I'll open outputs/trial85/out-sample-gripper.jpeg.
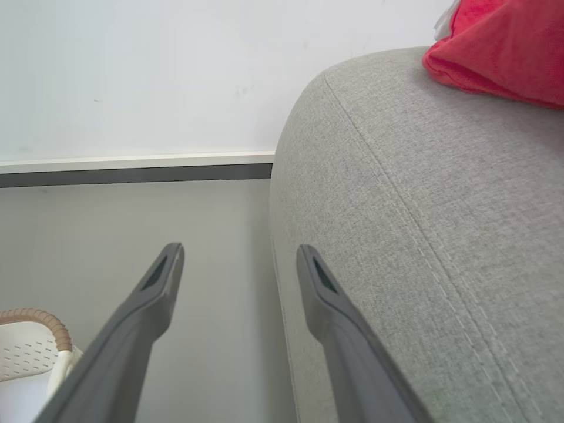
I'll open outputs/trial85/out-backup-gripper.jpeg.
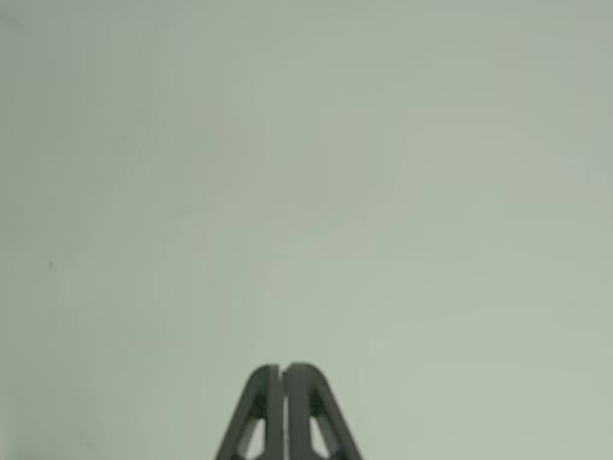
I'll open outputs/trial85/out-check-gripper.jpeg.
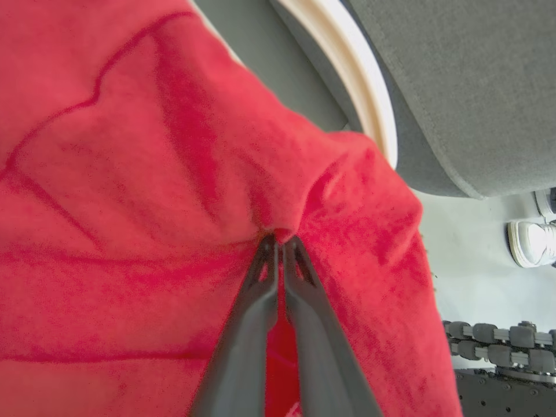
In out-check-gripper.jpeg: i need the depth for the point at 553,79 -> approx. 17.6cm
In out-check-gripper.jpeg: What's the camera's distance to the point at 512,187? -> approx. 25.0cm
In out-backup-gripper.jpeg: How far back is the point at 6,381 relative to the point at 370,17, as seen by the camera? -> approx. 11.7cm
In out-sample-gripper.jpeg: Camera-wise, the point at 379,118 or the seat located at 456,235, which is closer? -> the seat located at 456,235
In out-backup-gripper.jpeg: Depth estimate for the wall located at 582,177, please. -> approx. 70.8cm
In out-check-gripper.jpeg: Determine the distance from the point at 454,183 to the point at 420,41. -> approx. 13.3cm
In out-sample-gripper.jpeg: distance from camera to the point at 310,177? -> approx. 23.7cm
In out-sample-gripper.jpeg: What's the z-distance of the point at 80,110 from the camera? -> approx. 51.9cm
